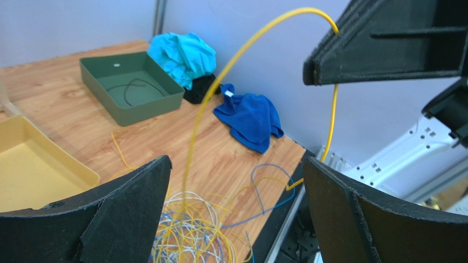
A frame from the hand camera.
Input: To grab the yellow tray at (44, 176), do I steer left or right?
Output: Hmm, left.
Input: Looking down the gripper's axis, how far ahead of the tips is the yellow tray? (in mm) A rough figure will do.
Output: 126 mm or so.
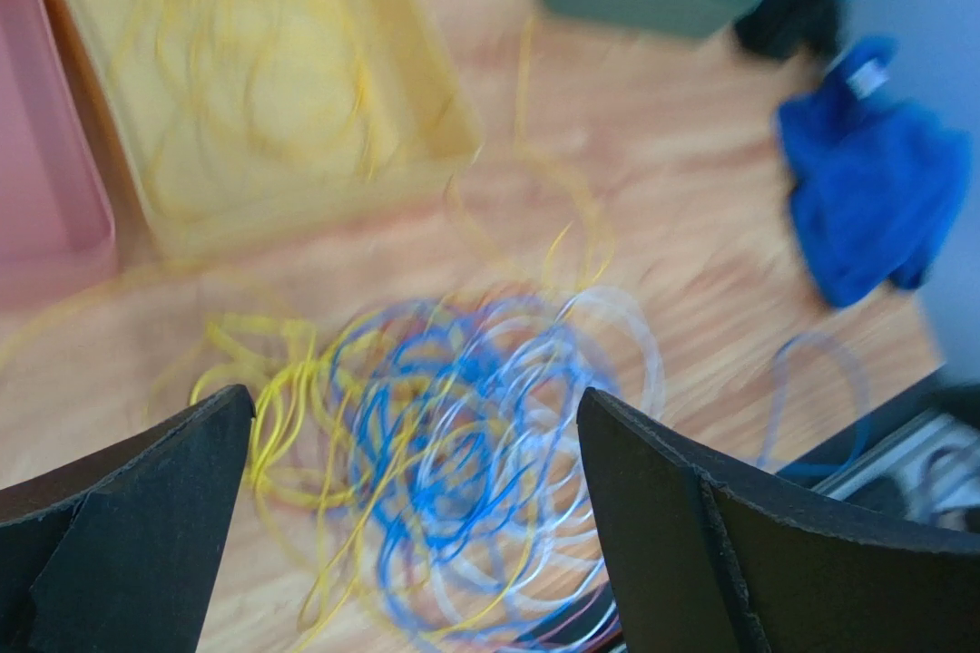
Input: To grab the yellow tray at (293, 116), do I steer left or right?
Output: Hmm, left.
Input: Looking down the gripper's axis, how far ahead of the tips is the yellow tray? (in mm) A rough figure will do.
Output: 243 mm or so.
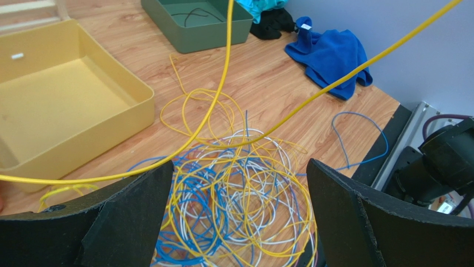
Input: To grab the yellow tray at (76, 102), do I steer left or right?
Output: Hmm, left.
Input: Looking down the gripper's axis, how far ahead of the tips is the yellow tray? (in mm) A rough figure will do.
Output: 184 mm or so.
